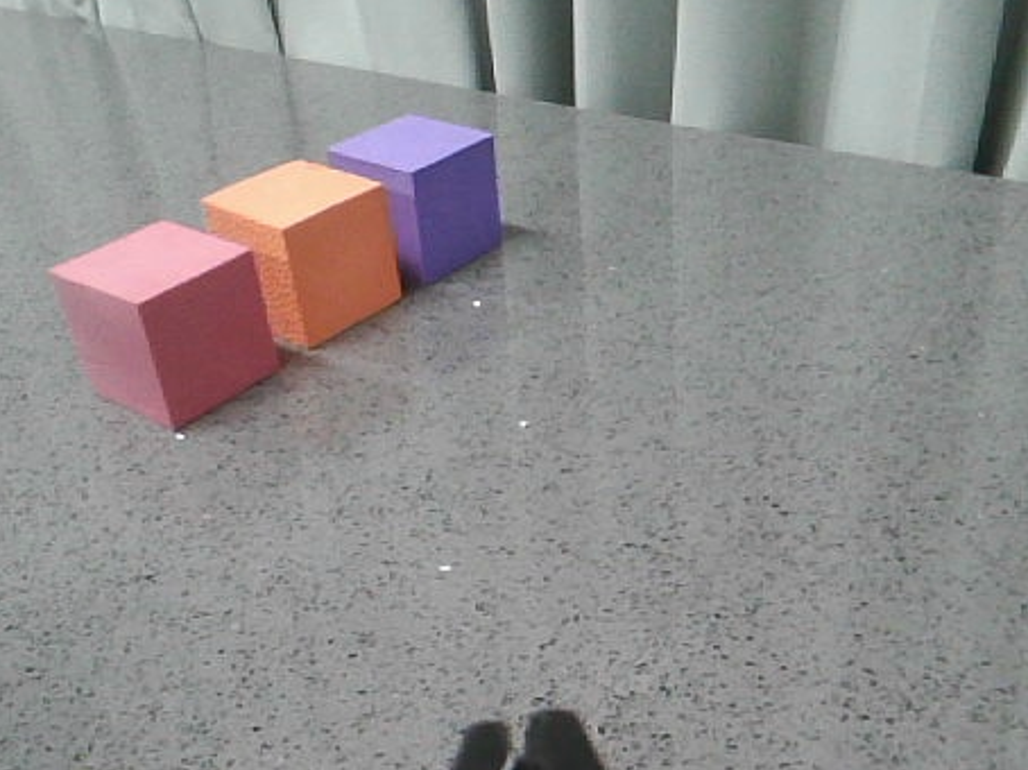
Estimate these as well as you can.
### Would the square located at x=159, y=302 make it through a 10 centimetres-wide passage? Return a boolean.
True

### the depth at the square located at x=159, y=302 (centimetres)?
Roughly 44.0 centimetres from the viewpoint.

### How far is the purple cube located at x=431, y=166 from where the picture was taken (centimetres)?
Looks like 53.5 centimetres.

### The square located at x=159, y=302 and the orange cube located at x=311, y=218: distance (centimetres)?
It comes to 8.5 centimetres.

